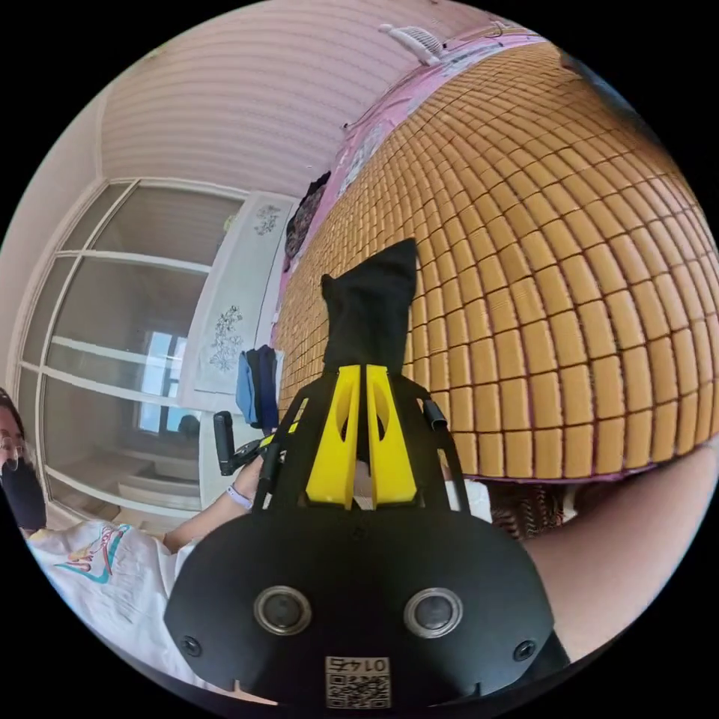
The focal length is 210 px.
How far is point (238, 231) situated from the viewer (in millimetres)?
1156

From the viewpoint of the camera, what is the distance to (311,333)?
1.666ft

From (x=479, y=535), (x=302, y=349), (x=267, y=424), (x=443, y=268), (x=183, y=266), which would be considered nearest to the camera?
(x=479, y=535)

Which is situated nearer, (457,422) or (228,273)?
(457,422)

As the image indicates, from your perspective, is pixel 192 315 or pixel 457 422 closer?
pixel 457 422

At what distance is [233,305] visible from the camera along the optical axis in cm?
106.6

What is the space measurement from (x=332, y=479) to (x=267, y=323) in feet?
4.04

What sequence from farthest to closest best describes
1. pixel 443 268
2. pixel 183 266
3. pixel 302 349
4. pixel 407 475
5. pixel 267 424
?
pixel 183 266 > pixel 267 424 > pixel 302 349 > pixel 443 268 > pixel 407 475

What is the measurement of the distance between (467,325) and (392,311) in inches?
3.50

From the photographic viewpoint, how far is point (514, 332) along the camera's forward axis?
126mm

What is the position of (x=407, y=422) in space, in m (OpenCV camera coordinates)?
(0.019, 0.023, 0.080)

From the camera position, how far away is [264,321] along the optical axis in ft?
3.71

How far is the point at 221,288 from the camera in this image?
1.05 meters

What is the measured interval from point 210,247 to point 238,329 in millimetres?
790

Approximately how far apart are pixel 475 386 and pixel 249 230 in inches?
65.91

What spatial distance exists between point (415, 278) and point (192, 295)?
1.47m

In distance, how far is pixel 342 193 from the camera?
22.69 inches

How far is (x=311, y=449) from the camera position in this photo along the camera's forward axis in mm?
70

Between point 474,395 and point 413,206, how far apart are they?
0.28 m

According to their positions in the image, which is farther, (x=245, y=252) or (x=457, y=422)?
(x=245, y=252)

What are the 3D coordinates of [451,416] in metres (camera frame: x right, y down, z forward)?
(0.078, 0.043, 0.162)

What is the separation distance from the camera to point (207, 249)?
115.1cm

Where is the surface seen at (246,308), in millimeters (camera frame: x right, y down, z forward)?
(-665, -333, 1096)
